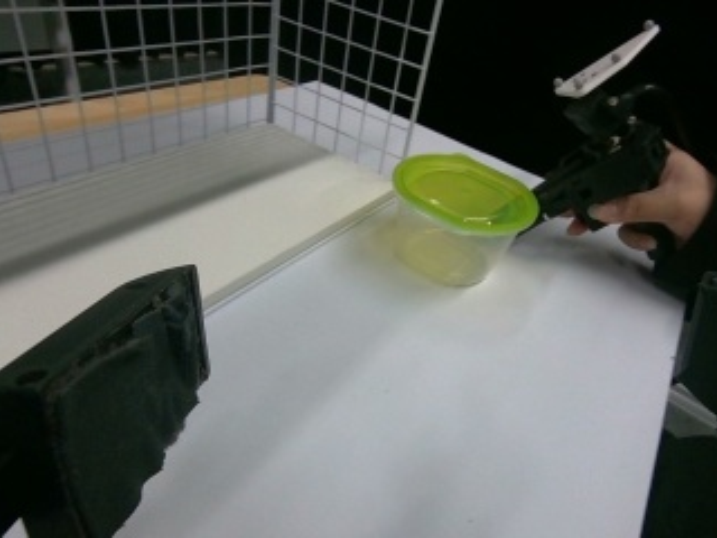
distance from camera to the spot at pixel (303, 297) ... 31.5 centimetres
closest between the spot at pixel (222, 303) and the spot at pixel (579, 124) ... the spot at pixel (222, 303)
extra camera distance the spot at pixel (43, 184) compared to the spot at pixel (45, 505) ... 28.0 centimetres
